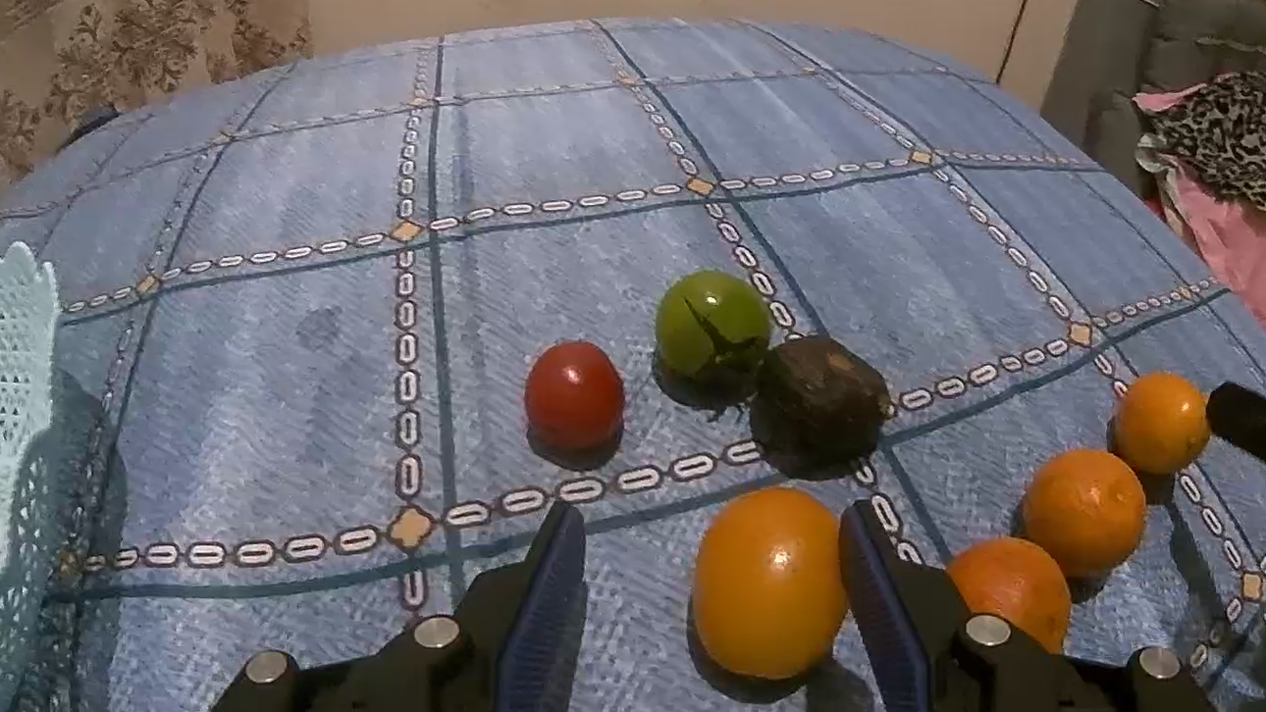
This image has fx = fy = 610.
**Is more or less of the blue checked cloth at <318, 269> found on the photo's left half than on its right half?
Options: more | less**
more

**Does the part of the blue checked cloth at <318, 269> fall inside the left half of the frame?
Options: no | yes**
yes

